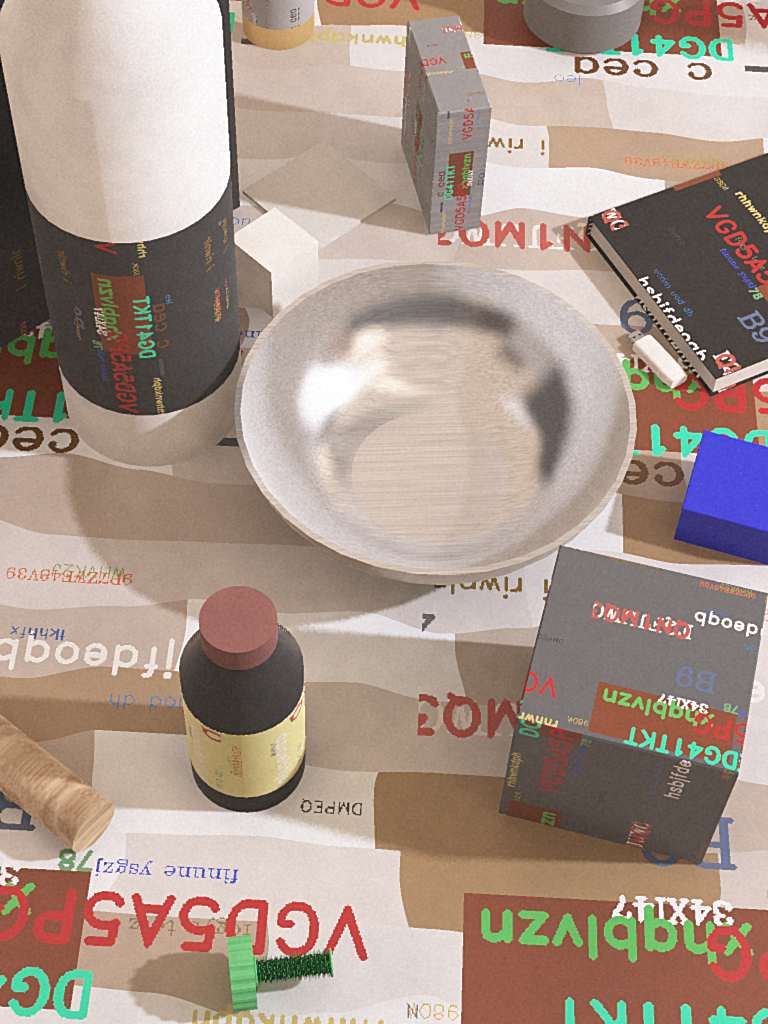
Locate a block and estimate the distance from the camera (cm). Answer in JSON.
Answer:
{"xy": [275, 261], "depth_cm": 89.2}

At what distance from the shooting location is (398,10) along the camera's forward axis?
1060 mm

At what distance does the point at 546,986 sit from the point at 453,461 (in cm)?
26.4

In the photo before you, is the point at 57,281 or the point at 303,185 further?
the point at 303,185

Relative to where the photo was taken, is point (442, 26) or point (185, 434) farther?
point (442, 26)

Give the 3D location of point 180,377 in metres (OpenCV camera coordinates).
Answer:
(-0.093, -0.062, 0.809)

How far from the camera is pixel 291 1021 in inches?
27.62

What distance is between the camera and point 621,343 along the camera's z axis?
2.993ft

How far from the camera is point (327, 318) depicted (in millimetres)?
862

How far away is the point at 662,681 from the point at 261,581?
0.210 m

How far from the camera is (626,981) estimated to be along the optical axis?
715 mm

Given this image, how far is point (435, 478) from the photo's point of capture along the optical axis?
0.854m

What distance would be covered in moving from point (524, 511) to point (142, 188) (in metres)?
0.248

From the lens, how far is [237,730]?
0.693m

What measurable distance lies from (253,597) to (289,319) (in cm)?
20.9

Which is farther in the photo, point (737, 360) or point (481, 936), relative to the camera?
point (737, 360)

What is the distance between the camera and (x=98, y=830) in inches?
29.08

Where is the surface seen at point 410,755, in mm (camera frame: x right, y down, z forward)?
(12, 107, 771)

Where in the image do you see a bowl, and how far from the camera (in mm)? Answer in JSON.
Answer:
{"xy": [435, 420], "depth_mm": 874}
